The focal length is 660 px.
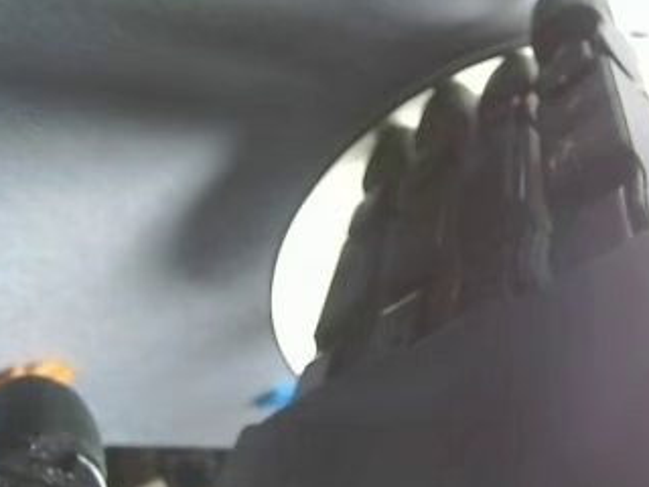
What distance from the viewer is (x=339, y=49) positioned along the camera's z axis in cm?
16.8

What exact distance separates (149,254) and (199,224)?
0.024 metres

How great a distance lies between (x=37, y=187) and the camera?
0.592 ft

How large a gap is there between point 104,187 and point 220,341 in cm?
18.8

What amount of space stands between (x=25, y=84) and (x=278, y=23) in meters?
0.056

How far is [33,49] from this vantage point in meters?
0.136

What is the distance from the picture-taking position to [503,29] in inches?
7.21

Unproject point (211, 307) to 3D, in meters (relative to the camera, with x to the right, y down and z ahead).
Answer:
(-0.052, 0.029, 0.310)

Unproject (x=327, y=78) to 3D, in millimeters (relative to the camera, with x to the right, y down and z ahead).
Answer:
(1, -44, 177)

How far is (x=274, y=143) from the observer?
198 millimetres

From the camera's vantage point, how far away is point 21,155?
0.546ft

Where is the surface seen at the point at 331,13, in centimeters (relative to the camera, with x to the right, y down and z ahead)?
(0.2, -5.4, 15.5)

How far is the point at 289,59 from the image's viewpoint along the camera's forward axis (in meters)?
0.165

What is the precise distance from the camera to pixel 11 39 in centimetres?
13.2

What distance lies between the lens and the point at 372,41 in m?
0.169
